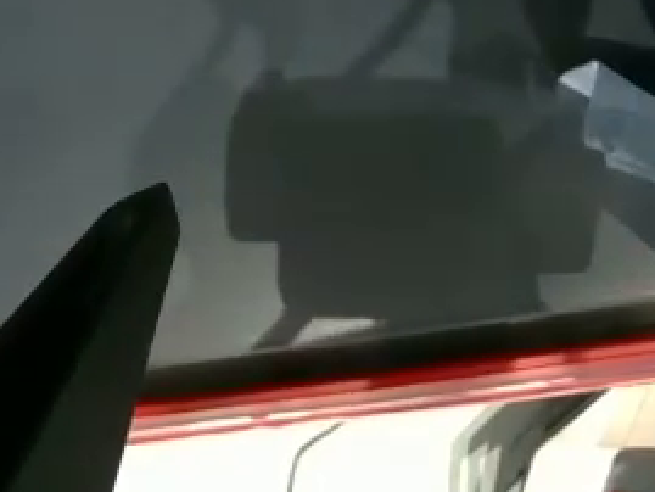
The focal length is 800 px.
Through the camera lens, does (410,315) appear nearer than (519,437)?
Yes

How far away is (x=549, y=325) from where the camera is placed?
192 millimetres

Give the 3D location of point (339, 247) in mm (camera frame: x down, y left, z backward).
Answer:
(0, -3, -197)

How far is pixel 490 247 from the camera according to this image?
0.629ft

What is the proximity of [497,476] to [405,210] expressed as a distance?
2.844 ft

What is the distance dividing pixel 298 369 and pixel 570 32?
0.10m

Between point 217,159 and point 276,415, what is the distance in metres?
0.06

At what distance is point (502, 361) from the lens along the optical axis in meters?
0.20

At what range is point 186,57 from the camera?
20.0 cm

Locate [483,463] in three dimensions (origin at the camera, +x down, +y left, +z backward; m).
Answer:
(0.296, -0.211, -1.070)

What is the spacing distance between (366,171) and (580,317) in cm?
6.3

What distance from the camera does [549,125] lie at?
18.7 centimetres

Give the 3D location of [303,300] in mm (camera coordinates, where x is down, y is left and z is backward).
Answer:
(14, 6, -198)

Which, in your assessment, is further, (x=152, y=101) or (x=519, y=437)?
(x=519, y=437)

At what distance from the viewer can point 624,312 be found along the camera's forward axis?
0.19 m

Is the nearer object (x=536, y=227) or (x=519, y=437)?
(x=536, y=227)

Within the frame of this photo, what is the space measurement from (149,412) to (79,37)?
0.09 meters

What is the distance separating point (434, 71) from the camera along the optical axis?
190mm

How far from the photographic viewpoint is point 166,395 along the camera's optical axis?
0.686 feet

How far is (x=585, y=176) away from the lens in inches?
7.31
